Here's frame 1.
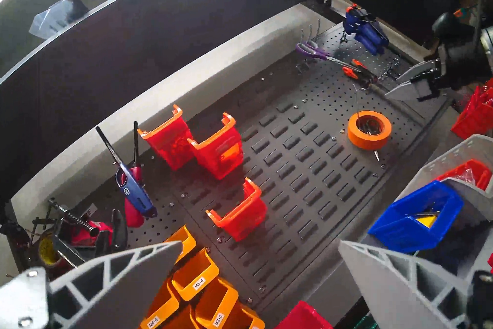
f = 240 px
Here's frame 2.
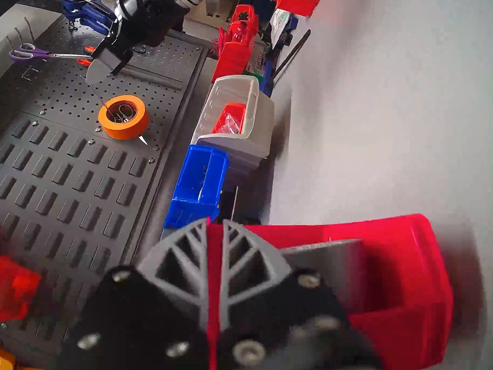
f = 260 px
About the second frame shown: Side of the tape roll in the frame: left.
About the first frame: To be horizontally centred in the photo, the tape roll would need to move left.
